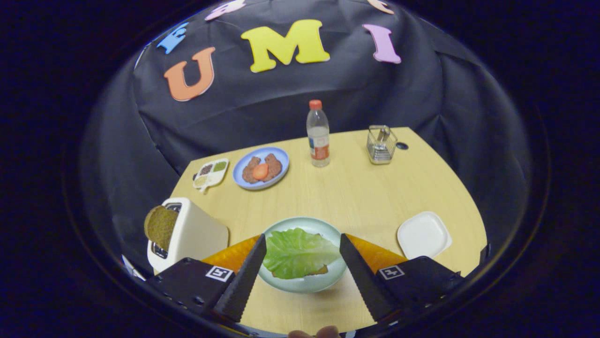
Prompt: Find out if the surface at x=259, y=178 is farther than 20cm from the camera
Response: yes

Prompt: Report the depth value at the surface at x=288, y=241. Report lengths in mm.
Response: 295mm

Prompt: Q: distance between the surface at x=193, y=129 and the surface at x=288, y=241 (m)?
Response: 0.816m

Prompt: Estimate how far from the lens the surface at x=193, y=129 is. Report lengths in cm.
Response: 64.2cm

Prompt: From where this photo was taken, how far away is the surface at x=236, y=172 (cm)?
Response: 52.0cm

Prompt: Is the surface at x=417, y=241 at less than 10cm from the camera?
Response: no

